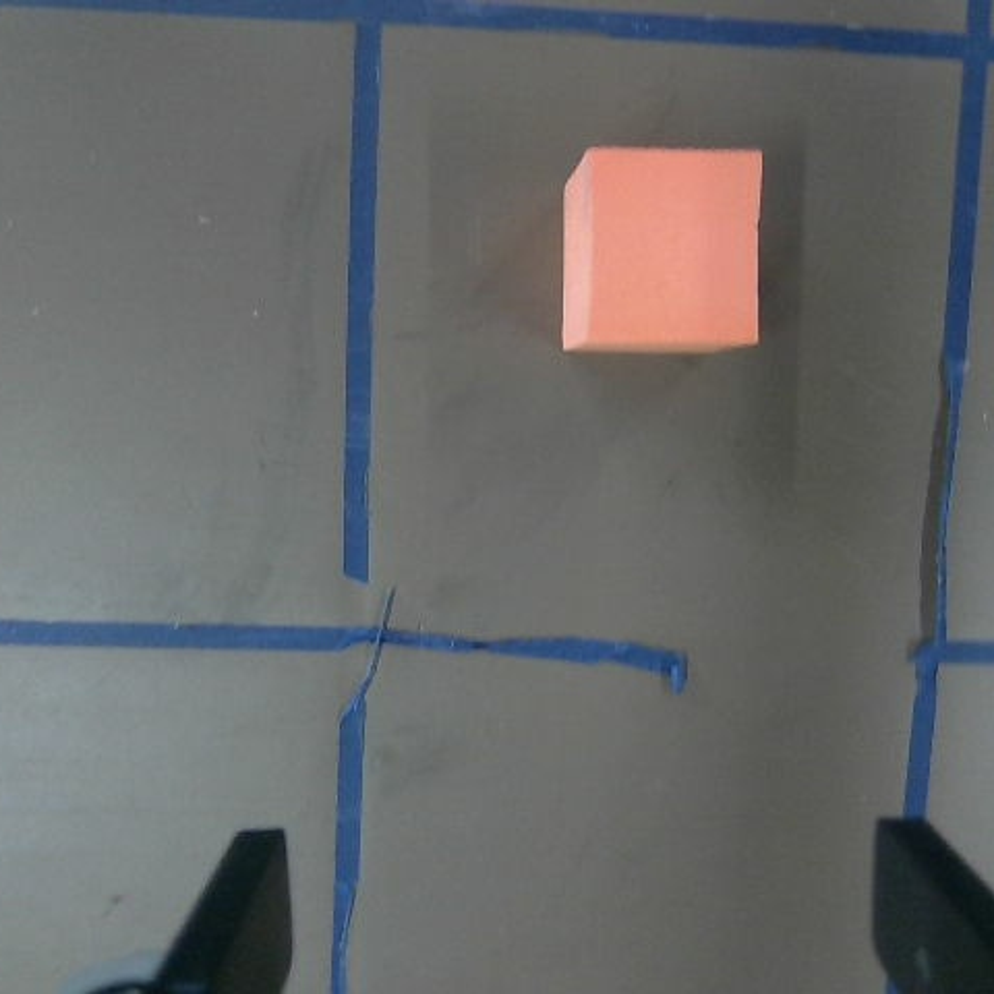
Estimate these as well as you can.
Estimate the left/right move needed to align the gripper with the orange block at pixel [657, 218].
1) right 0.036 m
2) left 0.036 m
1) right 0.036 m
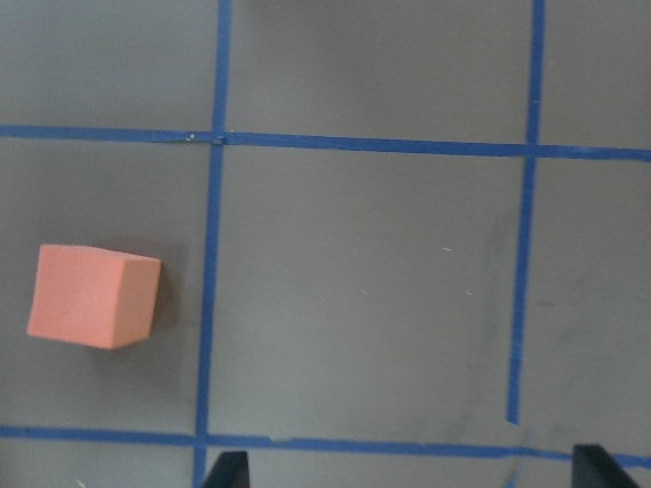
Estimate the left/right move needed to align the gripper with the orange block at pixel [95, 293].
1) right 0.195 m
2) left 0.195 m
2) left 0.195 m
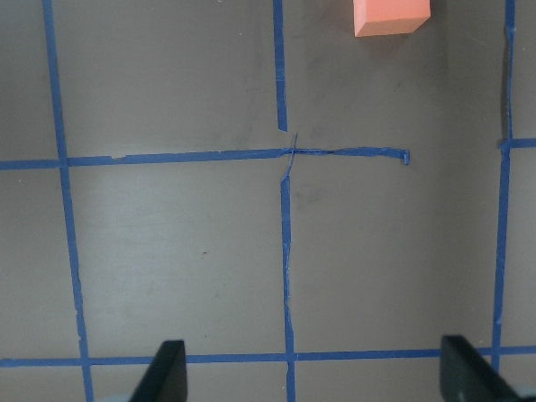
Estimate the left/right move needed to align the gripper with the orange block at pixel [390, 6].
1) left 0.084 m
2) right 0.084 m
2) right 0.084 m
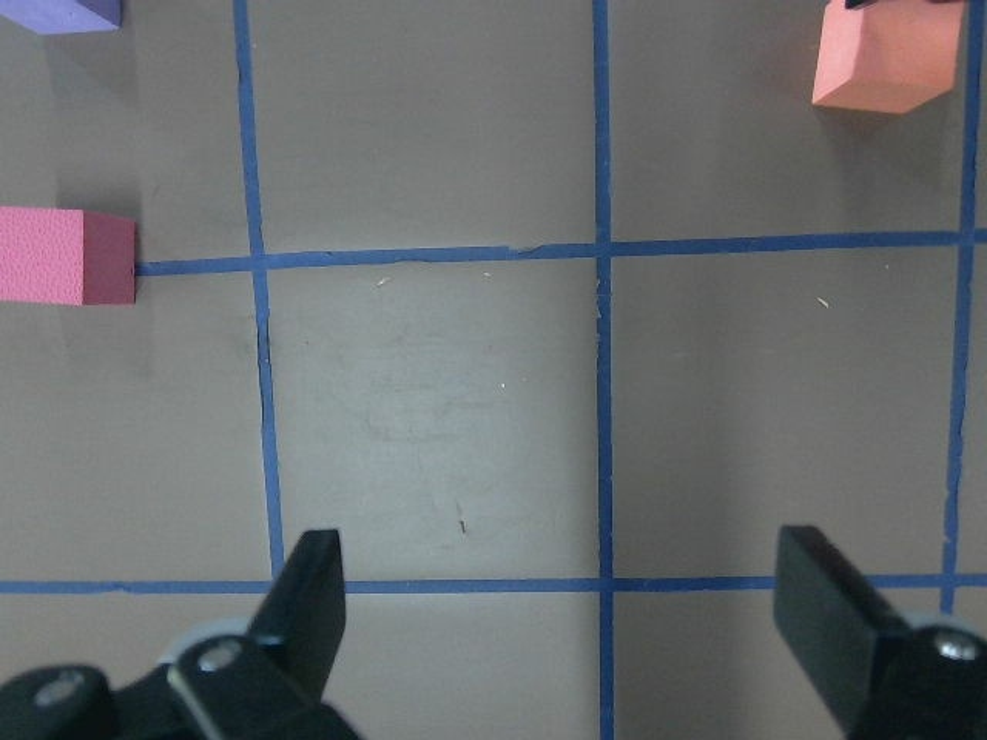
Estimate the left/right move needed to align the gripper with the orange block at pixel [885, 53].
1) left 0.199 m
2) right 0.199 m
2) right 0.199 m
